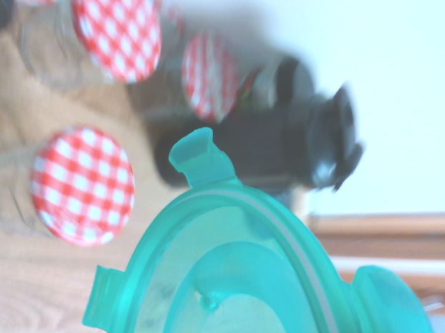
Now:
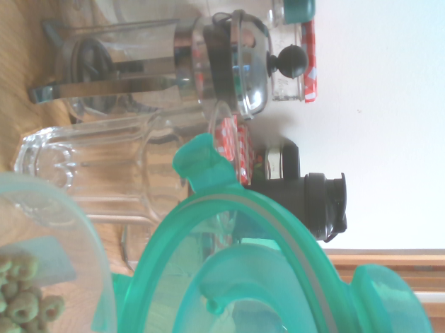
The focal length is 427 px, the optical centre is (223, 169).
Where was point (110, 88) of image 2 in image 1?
out of view
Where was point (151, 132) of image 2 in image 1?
out of view
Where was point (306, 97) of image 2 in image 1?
out of view
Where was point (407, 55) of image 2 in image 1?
out of view
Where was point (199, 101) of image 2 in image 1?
out of view
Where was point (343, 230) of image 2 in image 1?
[350, 174]
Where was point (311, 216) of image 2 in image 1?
[293, 155]
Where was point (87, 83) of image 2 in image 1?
out of view
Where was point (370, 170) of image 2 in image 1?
[425, 82]
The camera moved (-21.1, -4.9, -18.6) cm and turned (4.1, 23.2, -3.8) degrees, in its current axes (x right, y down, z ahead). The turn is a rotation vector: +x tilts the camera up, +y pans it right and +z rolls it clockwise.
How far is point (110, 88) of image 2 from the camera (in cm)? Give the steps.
Match in image 1: out of view, so can't triangulate
Depth ≈ 28.7 cm
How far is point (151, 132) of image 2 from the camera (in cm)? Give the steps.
Match in image 1: out of view, so can't triangulate
Depth ≈ 25.8 cm
